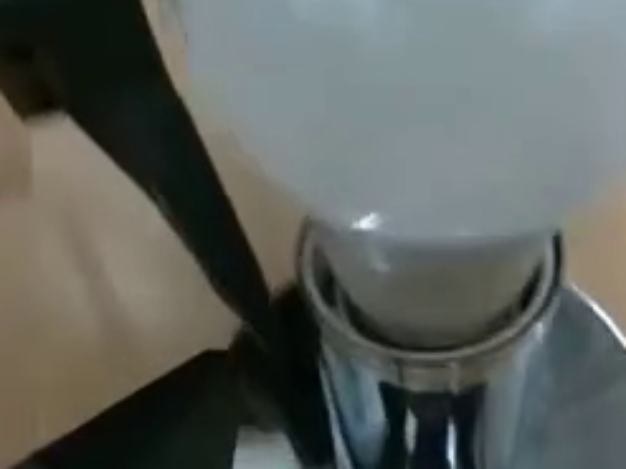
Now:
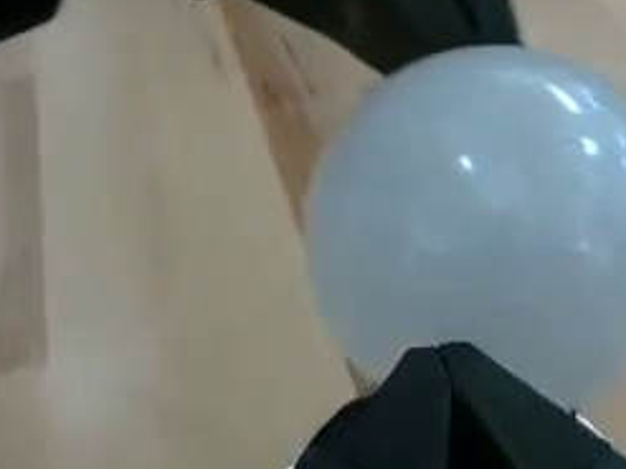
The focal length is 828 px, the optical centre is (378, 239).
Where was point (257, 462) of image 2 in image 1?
hidden
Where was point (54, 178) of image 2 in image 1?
hidden
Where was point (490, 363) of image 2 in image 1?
on the gripper
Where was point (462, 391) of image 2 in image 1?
on the gripper
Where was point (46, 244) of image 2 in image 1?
hidden
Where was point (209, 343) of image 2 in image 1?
hidden
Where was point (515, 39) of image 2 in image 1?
out of view
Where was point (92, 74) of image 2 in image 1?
out of view
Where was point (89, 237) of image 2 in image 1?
hidden
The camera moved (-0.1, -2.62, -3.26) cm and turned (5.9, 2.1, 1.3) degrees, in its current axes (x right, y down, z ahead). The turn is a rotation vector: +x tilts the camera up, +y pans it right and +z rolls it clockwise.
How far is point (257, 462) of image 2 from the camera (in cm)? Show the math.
Match in image 1: hidden, so can't triangulate
Depth by eye ≈ 24.1 cm
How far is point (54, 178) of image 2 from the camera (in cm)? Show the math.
Match in image 1: hidden, so can't triangulate
Depth by eye ≈ 32.8 cm
